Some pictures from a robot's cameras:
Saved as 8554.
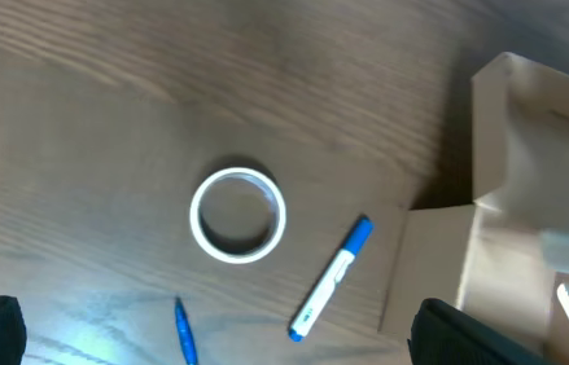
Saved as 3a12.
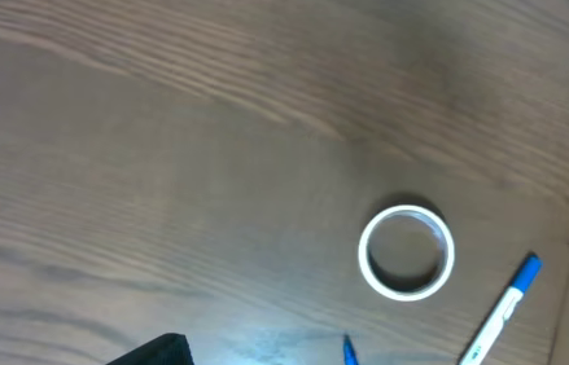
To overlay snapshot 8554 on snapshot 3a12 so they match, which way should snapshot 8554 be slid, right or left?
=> right
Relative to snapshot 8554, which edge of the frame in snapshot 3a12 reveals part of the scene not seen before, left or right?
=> left
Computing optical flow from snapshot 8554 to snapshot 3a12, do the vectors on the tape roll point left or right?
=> right
